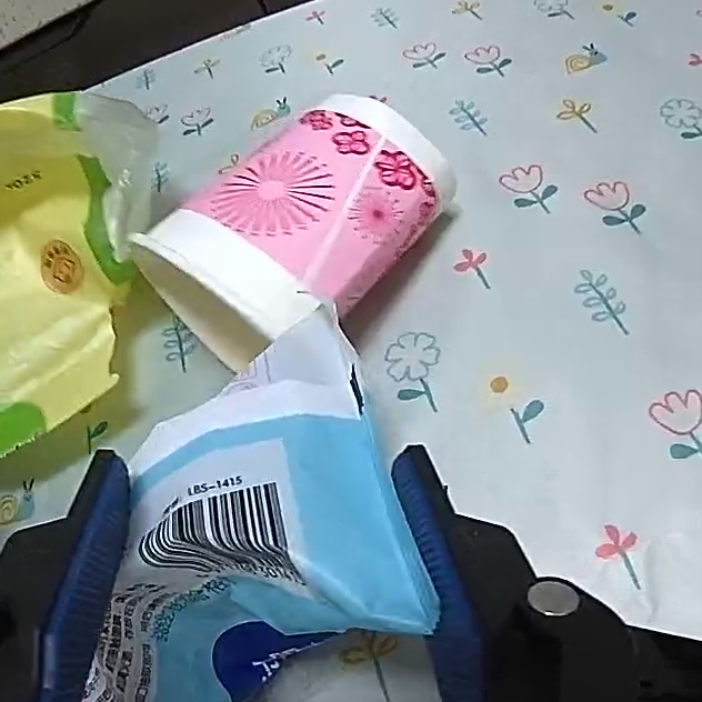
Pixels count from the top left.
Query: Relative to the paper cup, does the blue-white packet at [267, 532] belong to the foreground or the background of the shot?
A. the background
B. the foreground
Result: B
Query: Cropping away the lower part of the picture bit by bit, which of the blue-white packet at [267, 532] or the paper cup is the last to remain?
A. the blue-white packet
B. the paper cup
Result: B
